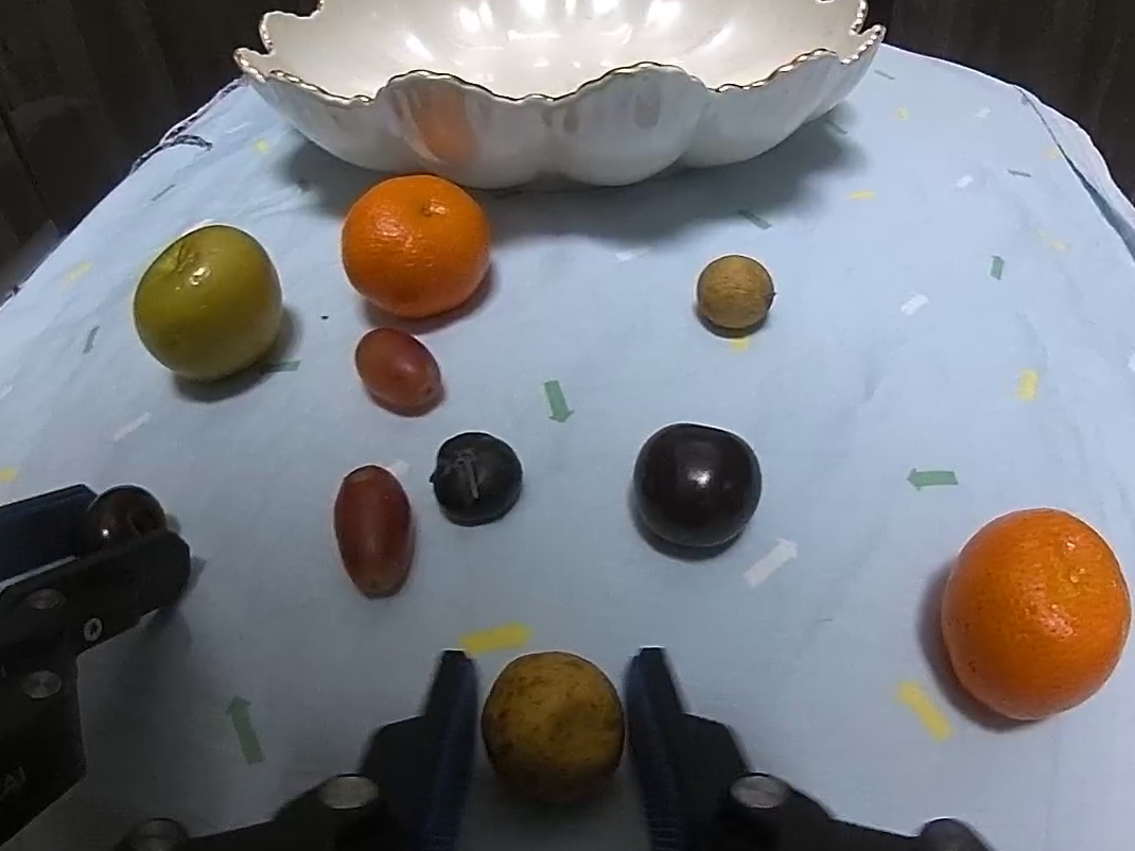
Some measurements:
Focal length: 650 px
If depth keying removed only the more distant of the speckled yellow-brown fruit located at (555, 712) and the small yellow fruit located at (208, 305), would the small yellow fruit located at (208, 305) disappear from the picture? yes
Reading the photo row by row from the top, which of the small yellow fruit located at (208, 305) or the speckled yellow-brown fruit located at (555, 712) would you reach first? the small yellow fruit
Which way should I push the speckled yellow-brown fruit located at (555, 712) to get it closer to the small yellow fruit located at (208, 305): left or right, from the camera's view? left
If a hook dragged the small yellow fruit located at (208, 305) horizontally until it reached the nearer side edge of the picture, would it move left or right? left
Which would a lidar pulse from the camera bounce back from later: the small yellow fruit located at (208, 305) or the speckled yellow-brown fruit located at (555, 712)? the small yellow fruit
